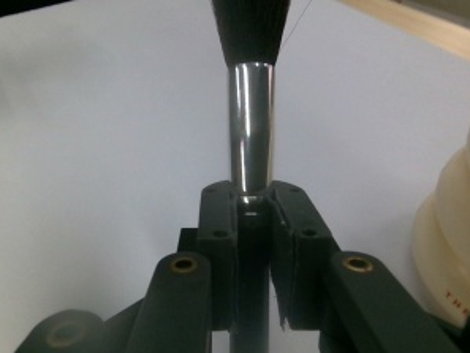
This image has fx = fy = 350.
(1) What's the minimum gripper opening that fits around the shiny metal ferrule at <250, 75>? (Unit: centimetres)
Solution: 1.0 centimetres
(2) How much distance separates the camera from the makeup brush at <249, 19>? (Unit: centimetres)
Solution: 8.1 centimetres
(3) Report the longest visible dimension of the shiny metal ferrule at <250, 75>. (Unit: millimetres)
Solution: 33 millimetres
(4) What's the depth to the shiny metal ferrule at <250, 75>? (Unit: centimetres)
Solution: 8.1 centimetres
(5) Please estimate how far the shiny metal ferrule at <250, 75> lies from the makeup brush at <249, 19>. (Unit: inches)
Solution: 0.5 inches
